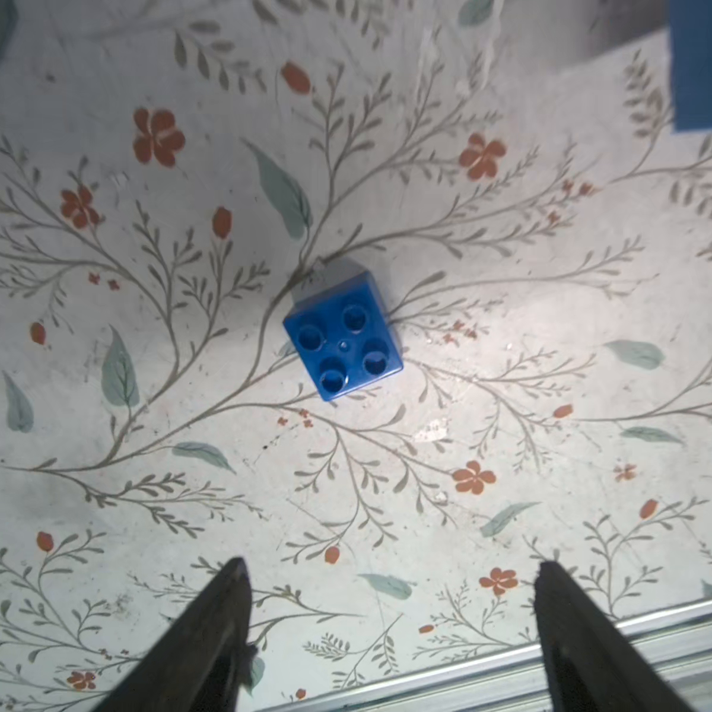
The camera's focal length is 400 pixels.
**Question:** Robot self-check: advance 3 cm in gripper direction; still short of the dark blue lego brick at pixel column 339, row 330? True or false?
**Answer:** true

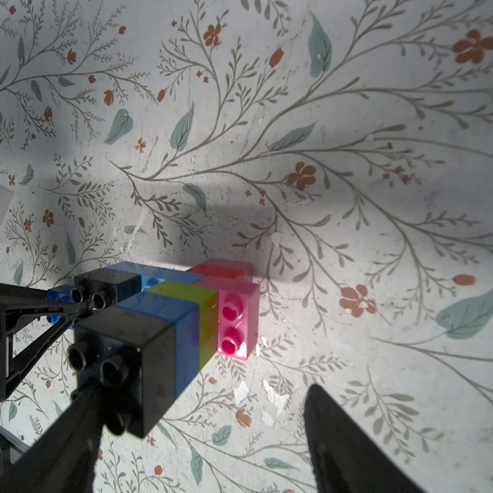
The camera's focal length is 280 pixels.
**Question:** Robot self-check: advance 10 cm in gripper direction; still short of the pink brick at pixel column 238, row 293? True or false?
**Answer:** false

